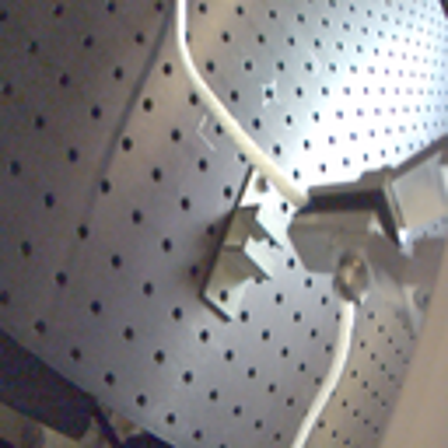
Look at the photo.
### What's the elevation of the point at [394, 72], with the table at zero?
0.0cm

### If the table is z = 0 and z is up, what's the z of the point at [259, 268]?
2.6cm

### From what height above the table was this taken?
21.7cm

